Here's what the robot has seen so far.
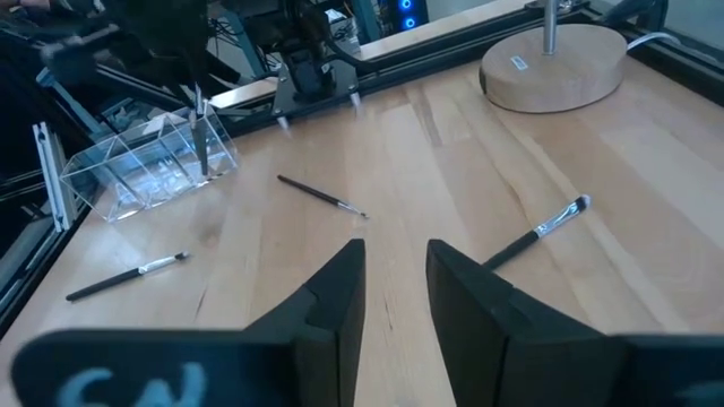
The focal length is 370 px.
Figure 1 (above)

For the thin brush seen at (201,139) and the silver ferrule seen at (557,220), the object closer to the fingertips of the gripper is the silver ferrule.
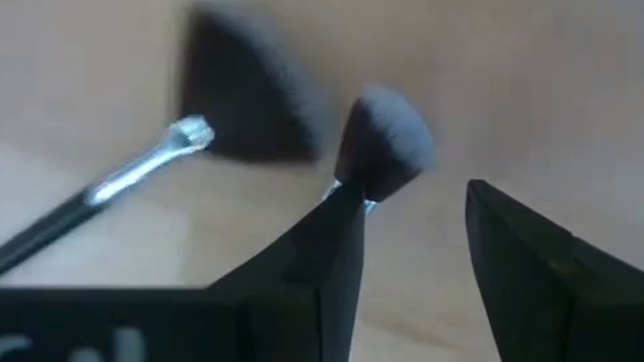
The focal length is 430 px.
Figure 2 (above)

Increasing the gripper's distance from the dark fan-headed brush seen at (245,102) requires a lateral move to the right.
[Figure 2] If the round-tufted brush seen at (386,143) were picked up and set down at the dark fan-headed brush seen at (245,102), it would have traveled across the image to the left.
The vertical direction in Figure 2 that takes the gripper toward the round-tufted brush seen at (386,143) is up.
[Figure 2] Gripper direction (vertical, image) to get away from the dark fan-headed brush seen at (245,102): down.
